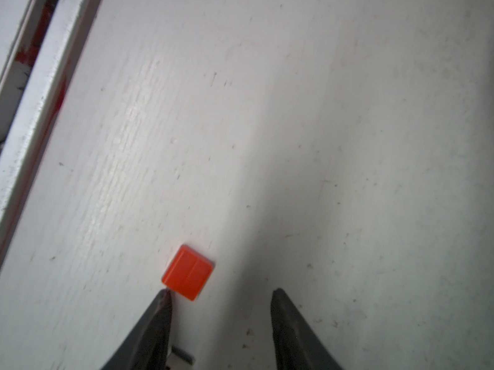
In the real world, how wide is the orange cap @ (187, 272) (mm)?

18

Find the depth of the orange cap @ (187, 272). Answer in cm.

9.2

